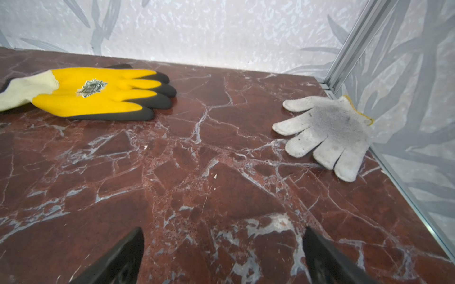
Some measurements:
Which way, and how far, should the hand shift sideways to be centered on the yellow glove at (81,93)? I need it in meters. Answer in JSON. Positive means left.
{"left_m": 0.211}

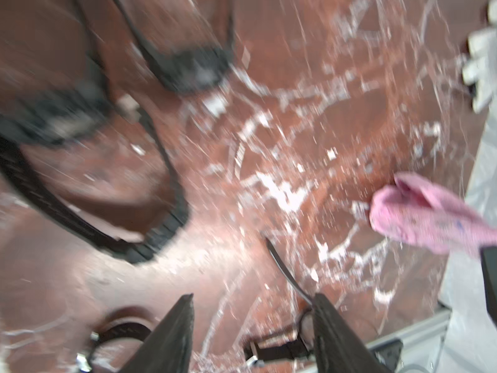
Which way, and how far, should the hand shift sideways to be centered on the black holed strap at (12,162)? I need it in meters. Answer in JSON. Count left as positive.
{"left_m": 0.164}

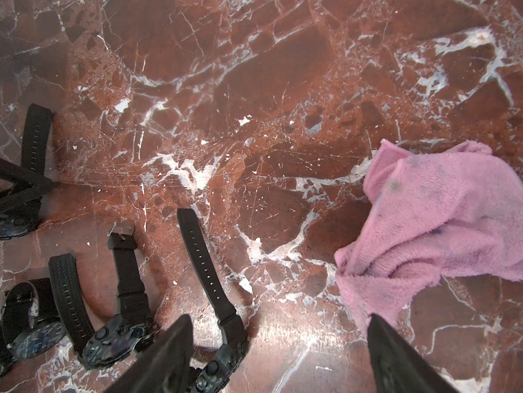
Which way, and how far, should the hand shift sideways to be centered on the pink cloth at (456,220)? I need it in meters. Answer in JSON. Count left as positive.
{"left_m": -0.144}

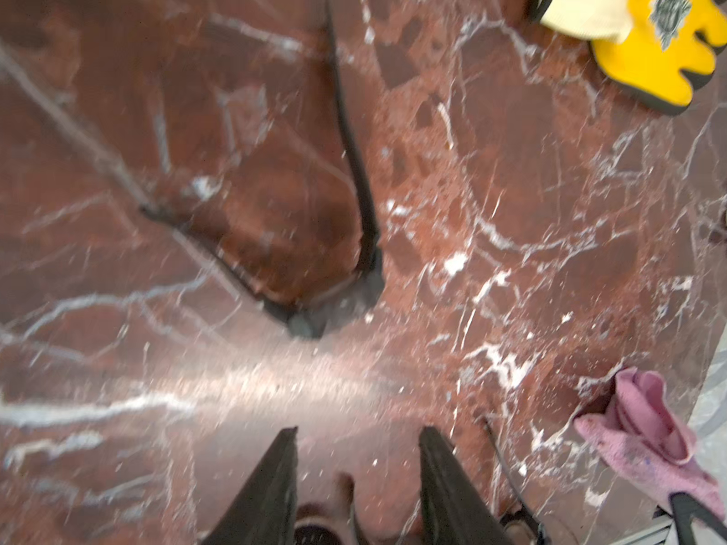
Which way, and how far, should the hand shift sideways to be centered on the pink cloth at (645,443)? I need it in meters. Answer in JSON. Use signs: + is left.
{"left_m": -0.300}

